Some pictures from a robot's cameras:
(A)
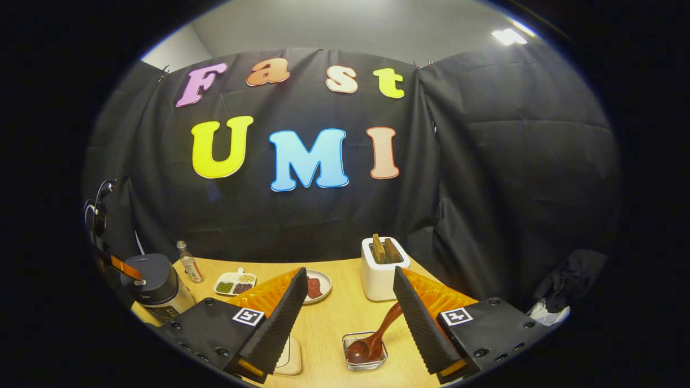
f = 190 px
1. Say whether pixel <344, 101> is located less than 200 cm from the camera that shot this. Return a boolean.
True
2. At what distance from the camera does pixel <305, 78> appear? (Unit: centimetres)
Approx. 79 cm.
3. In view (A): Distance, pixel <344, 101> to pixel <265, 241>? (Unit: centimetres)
Approx. 94 cm.
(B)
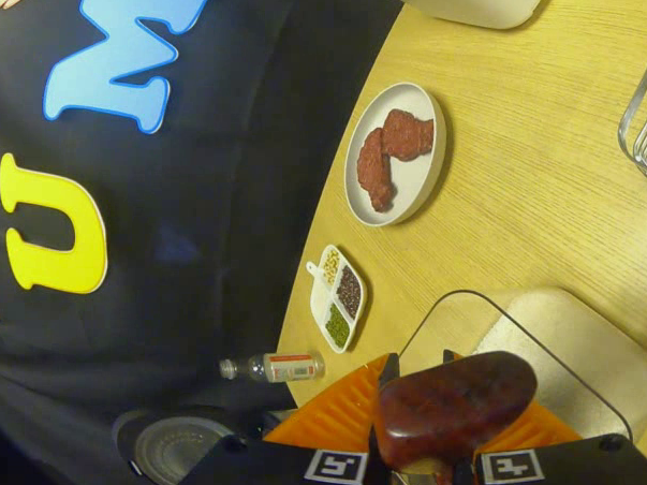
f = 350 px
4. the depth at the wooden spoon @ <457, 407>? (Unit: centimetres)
Approx. 7 cm.
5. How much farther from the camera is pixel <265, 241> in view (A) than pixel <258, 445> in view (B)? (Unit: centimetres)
76 cm.
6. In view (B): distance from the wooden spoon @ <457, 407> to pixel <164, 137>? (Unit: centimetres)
Approx. 72 cm.
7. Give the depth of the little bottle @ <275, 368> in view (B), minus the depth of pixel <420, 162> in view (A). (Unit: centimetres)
-38 cm.
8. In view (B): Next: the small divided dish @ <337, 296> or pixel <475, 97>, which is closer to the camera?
Pixel <475, 97>.
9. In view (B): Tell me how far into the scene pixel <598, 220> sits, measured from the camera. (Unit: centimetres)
Approx. 19 cm.
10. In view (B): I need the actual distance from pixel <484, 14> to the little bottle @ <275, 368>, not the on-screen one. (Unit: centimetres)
Approx. 67 cm.
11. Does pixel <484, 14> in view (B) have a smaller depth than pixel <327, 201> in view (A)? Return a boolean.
True
